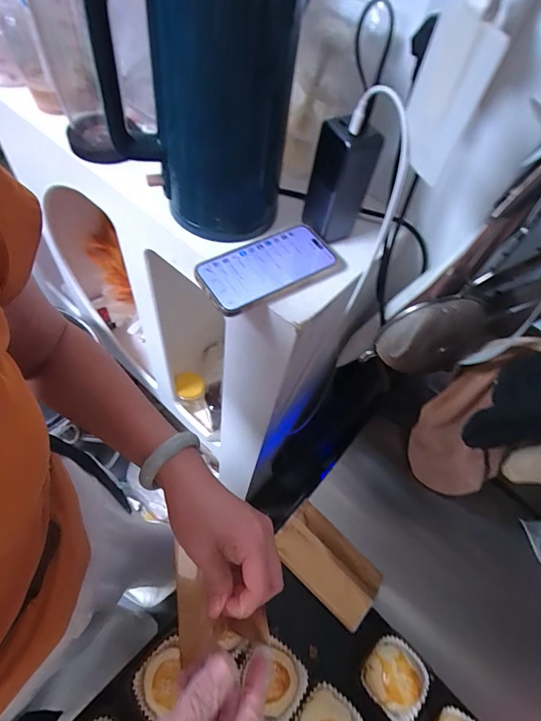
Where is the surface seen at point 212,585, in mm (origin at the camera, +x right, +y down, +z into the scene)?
(-45, 174, 298)

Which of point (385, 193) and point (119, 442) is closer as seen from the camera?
point (119, 442)

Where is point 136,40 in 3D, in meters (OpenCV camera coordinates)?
(-0.169, -0.401, 0.495)

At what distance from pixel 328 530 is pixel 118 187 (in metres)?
0.534

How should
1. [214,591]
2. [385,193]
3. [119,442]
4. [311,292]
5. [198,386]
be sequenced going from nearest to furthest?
[214,591]
[119,442]
[311,292]
[385,193]
[198,386]

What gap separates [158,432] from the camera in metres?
0.349

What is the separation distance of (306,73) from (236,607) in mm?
624

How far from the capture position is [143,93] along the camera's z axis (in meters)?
0.553

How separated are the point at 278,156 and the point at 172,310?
65.5 centimetres

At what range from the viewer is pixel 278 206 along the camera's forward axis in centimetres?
55.9

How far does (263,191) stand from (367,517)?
2.478 ft

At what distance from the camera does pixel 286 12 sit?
1.032 feet

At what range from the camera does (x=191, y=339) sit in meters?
1.085

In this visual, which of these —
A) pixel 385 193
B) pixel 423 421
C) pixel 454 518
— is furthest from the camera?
pixel 454 518

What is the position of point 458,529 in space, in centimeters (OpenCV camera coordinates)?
(38.9, 35.2, 81.6)

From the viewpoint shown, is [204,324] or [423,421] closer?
[423,421]

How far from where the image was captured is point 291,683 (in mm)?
411

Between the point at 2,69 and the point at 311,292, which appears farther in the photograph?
the point at 2,69

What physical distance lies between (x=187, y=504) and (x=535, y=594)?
75.7 centimetres

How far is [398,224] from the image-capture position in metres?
0.534

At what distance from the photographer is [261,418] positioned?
0.631 meters

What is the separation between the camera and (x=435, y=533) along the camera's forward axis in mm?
841

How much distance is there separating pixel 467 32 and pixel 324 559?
53.5cm
